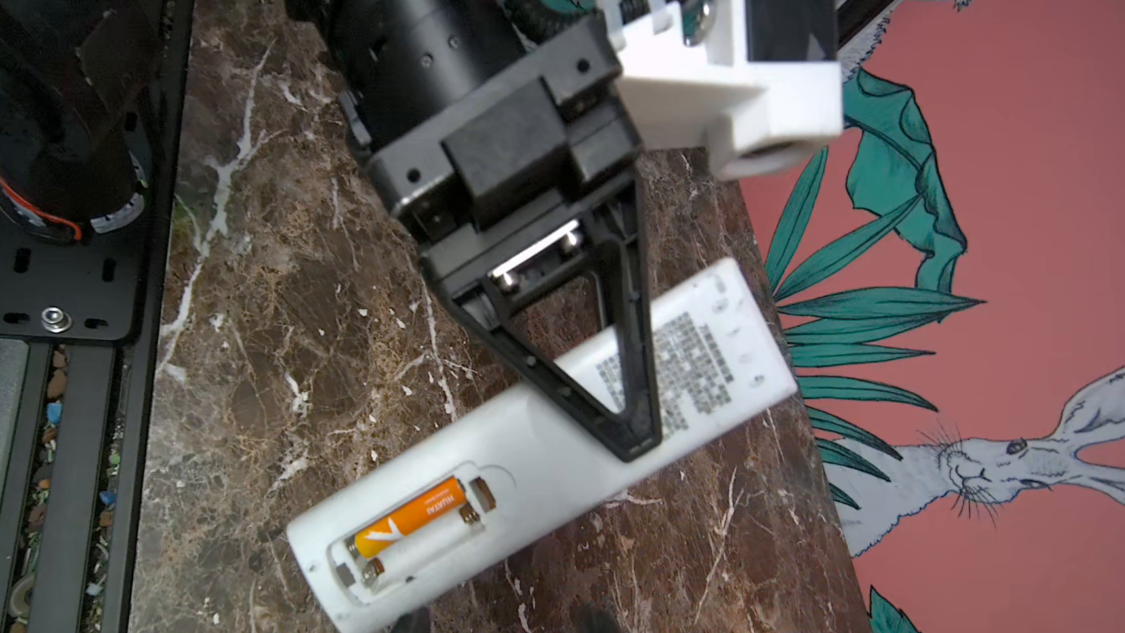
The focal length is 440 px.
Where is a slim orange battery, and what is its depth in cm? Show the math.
Position in the image: (389, 529)
Edges: (355, 550), (461, 488)
Apparent span = sqrt((461 - 355)**2 + (550 - 488)**2) = 123 px
Real span ~ 4.4 cm
Depth = focal length * real span / apparent span = 440 * 4.4 / 123 = 15.7 cm
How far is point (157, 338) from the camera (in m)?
0.292
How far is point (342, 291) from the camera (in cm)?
35.5
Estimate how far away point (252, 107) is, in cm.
36.8
